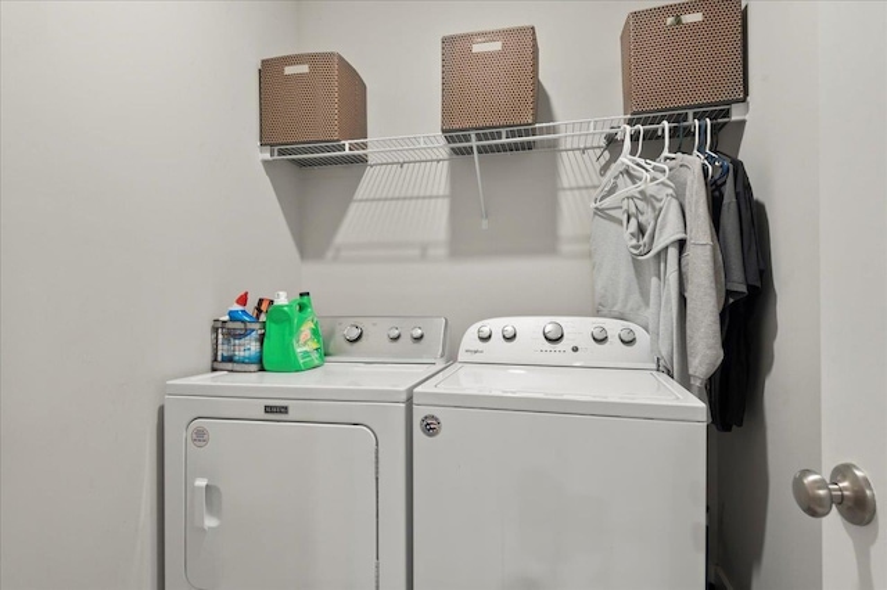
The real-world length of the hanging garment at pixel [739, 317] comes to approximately 0.70 meters.
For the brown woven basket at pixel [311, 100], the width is 0.28 meters.
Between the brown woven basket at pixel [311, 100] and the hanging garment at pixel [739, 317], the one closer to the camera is the hanging garment.
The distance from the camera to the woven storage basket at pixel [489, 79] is 1.60 meters.
